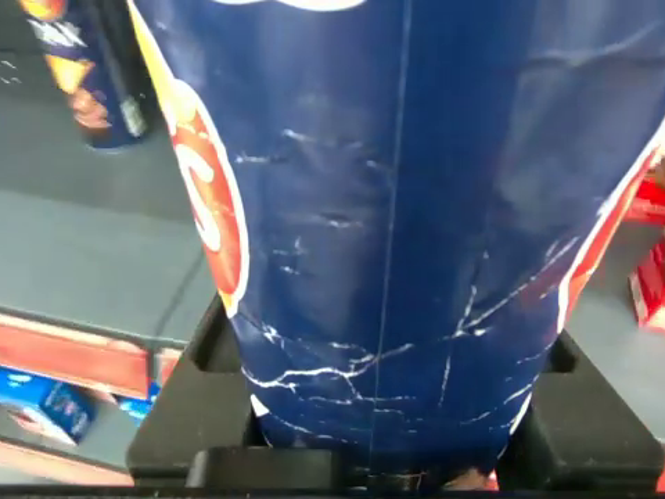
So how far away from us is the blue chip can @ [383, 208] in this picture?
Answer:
About 48 mm
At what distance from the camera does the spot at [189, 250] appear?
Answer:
About 385 mm
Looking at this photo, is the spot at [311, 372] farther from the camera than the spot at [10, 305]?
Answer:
No
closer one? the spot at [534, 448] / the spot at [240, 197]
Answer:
The spot at [240, 197]
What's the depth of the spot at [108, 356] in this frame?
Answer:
About 327 mm
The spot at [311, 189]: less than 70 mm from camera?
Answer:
Yes
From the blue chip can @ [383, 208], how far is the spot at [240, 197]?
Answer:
About 16 mm
